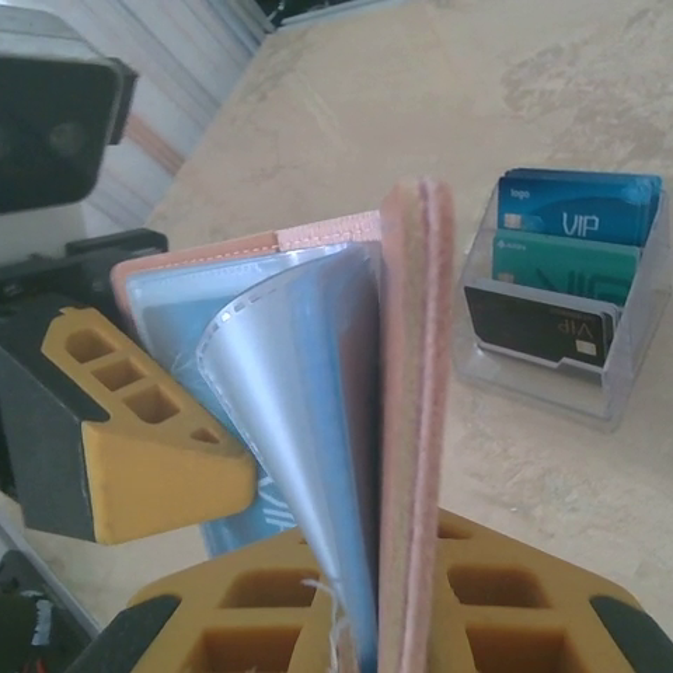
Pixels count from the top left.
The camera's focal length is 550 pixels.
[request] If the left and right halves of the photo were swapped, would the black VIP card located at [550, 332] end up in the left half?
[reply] yes
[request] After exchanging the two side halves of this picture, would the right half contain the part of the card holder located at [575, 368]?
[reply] no
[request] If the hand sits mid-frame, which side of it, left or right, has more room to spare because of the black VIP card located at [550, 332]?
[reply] left
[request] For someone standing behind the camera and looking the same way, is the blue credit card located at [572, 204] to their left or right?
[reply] right
